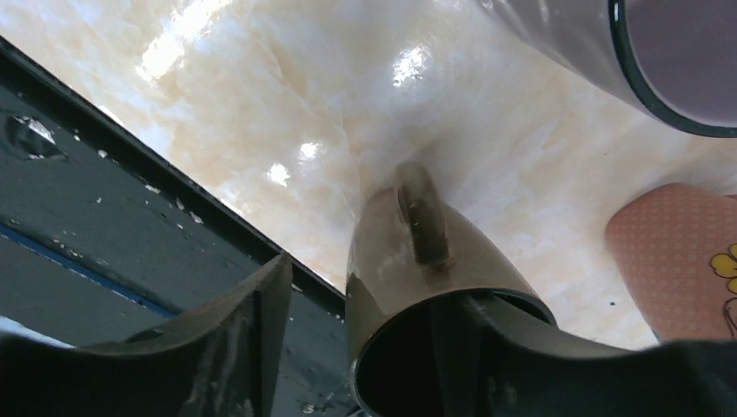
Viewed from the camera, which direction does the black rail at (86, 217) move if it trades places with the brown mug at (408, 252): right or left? right
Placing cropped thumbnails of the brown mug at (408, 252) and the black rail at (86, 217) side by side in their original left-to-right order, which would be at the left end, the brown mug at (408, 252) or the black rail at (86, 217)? the black rail
